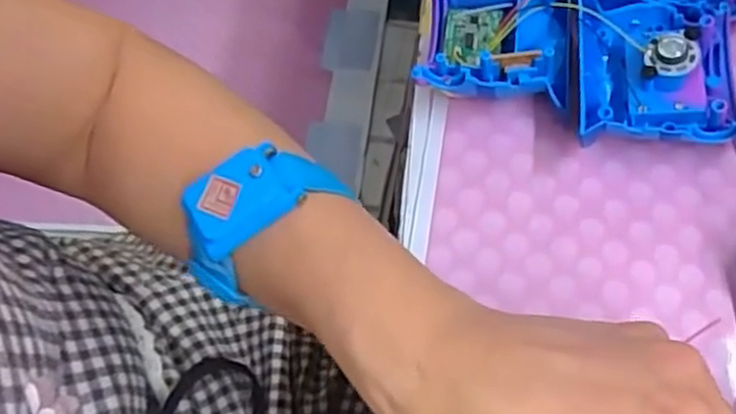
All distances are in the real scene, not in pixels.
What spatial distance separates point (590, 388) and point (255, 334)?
32.1 cm

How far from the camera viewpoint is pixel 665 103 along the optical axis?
33.8 cm

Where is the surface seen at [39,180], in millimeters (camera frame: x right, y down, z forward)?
(-135, -13, 340)

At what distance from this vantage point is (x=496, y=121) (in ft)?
1.224

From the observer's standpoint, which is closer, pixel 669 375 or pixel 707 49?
pixel 669 375

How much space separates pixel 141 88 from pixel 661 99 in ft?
0.761

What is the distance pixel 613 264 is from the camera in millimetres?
334

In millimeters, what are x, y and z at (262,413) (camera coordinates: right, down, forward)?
(-59, 122, 472)

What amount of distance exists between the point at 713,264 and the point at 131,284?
0.326m

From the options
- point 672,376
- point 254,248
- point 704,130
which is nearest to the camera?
point 672,376

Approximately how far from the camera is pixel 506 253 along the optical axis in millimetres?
346

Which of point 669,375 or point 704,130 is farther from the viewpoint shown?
point 704,130

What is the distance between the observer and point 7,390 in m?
0.239

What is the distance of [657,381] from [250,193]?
0.146 m

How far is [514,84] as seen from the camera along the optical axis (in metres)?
0.349

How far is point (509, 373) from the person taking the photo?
0.213 meters

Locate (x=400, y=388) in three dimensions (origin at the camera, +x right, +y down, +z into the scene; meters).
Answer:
(0.011, 0.052, 0.221)

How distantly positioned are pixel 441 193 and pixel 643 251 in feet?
0.329

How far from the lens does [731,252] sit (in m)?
0.323

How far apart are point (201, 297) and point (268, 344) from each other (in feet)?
0.175

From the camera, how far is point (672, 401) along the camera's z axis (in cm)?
19.8

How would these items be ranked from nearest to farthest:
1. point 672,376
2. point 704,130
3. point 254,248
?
point 672,376 → point 254,248 → point 704,130
